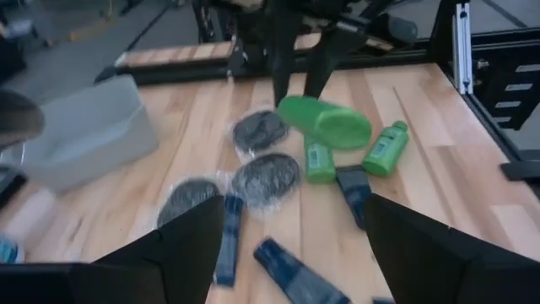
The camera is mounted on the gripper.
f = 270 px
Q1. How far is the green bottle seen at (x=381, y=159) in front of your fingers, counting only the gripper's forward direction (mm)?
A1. ~235 millimeters

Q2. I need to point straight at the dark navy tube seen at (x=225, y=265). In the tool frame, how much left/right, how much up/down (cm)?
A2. Left by 6.1 centimeters, then down by 15.9 centimeters

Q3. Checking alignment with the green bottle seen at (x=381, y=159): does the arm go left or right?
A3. Right

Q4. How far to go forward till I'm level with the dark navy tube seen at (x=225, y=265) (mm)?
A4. ~141 millimeters

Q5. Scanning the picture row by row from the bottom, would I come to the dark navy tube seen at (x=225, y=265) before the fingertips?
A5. Yes

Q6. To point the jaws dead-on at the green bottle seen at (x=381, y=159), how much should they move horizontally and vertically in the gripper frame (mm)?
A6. Right by 132 millimeters, then down by 71 millimeters

